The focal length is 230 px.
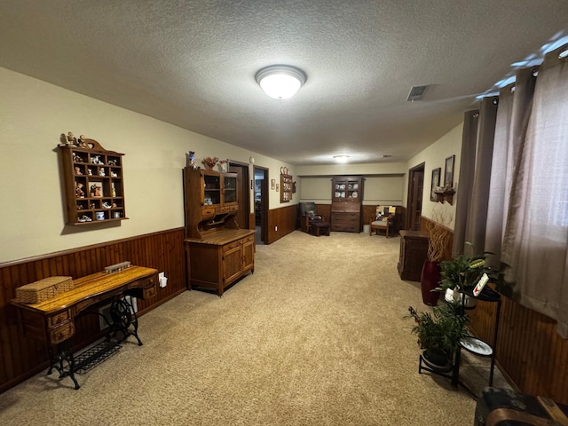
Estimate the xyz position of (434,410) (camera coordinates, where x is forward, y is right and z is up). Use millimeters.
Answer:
(1491, 981, -1288)

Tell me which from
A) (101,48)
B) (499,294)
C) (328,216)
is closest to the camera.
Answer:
(101,48)

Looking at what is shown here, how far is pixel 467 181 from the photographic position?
238 centimetres

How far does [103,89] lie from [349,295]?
3.46 metres

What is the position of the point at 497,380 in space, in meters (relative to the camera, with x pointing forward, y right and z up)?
(1.78, 1.66, -1.30)

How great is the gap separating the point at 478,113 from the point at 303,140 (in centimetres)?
231

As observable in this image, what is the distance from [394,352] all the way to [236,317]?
1.62m

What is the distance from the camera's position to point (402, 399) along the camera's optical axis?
1.57m

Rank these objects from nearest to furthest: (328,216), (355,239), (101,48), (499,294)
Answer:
1. (101,48)
2. (499,294)
3. (355,239)
4. (328,216)

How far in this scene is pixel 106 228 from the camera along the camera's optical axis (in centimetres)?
231

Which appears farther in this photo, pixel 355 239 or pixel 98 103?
pixel 355 239

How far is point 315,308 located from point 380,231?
17.9 ft

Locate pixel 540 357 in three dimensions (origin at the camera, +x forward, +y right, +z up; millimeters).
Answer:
(1465, 1640, -924)

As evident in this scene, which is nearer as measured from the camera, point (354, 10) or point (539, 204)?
point (354, 10)

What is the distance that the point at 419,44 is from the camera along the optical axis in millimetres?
1333

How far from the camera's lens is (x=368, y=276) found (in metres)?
3.79

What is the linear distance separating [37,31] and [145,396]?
2313 mm

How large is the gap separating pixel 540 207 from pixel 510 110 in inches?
33.3

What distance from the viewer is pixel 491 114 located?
1.99m

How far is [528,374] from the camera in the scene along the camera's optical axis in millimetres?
1552

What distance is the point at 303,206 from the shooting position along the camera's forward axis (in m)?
8.08

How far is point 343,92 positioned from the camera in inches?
78.8

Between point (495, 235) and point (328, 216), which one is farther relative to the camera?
point (328, 216)
